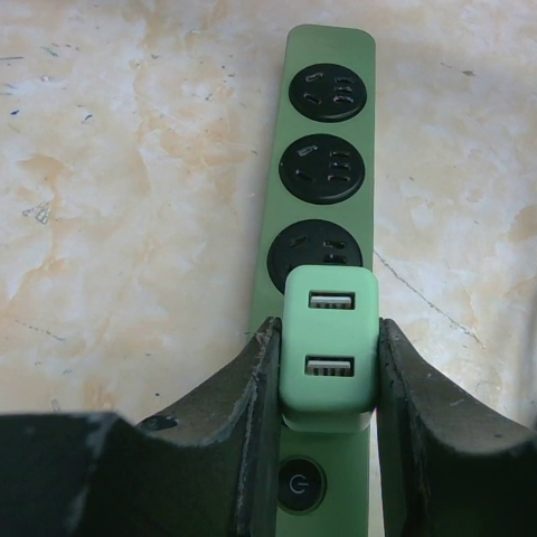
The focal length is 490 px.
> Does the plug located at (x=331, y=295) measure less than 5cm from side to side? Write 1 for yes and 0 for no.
1
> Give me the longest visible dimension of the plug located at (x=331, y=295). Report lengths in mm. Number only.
44
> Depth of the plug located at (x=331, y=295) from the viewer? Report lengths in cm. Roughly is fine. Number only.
13
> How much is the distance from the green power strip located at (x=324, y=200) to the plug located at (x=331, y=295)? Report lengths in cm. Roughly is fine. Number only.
8
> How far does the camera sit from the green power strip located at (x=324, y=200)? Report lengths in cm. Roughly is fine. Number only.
20
